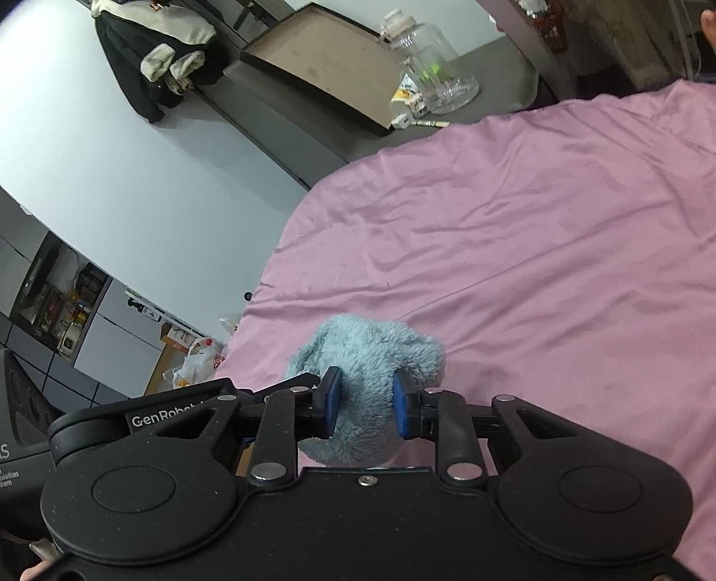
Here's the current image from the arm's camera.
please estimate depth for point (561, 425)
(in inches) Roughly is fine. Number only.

3

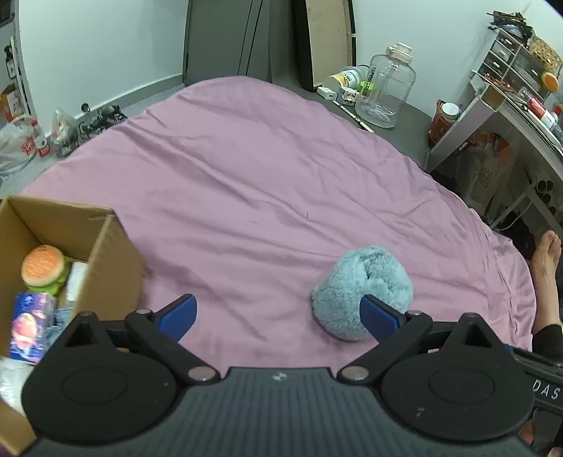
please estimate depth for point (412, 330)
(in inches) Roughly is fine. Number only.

3

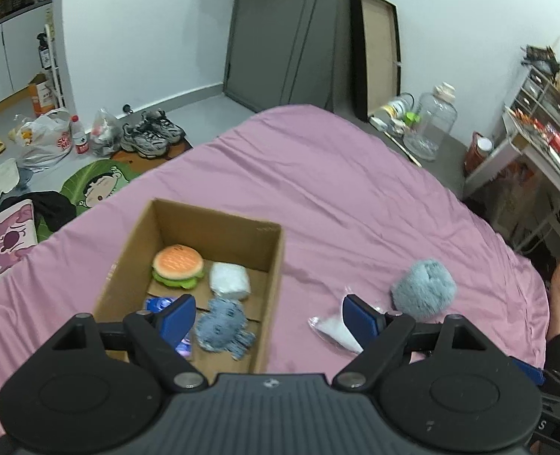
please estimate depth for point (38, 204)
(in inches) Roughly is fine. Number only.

30

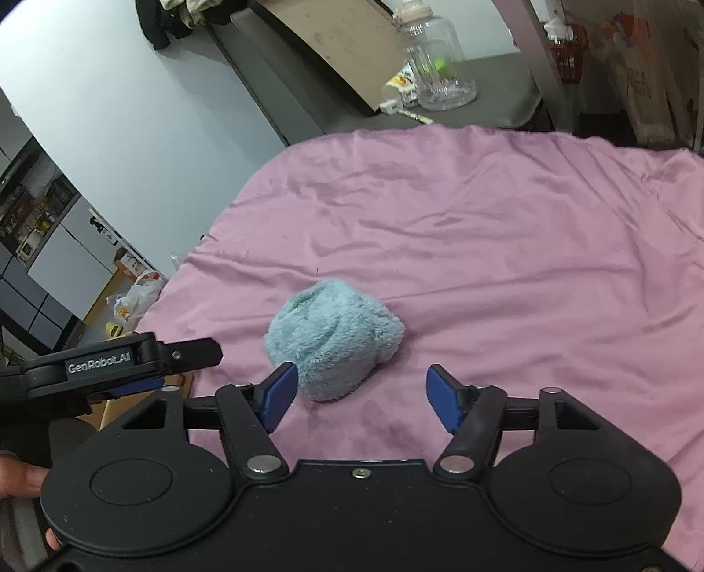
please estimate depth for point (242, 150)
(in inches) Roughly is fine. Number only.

58

